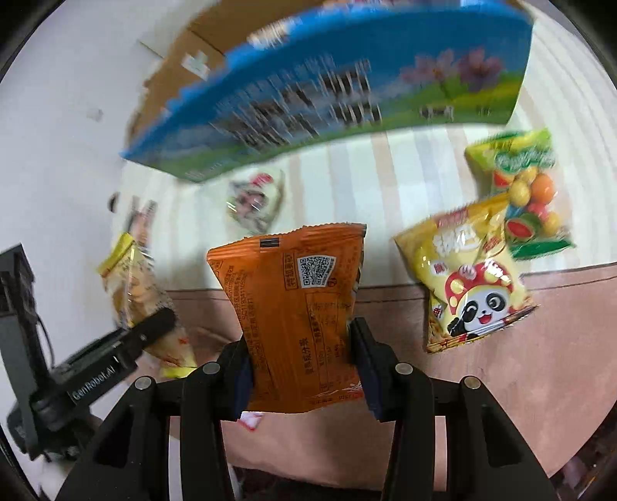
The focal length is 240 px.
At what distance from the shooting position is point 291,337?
0.092 m

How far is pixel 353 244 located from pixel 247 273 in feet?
0.152

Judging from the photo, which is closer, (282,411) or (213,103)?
(282,411)

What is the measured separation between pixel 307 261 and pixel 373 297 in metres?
0.112

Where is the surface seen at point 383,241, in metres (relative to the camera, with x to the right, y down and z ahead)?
(0.060, -0.015, 0.188)

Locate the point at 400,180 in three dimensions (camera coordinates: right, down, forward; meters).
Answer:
(0.076, -0.069, 0.183)

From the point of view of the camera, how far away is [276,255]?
9.5 cm

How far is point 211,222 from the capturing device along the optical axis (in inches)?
9.85

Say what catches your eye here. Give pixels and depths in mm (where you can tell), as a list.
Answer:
- green fruit-candy bag [521,185]
- yellow panda snack bag [470,285]
- orange snack packet [297,308]: 93 mm
- clear wrapped snack [253,201]

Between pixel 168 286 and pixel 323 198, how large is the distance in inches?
9.45

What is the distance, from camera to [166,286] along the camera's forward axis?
10.82 inches

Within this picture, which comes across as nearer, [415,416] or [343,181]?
[415,416]

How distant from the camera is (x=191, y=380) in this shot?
0.062 metres

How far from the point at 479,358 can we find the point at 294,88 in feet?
0.891

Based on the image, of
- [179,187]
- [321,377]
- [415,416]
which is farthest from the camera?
[179,187]

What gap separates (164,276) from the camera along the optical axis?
277mm

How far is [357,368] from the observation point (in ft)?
0.297

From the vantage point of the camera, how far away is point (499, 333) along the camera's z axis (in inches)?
5.89
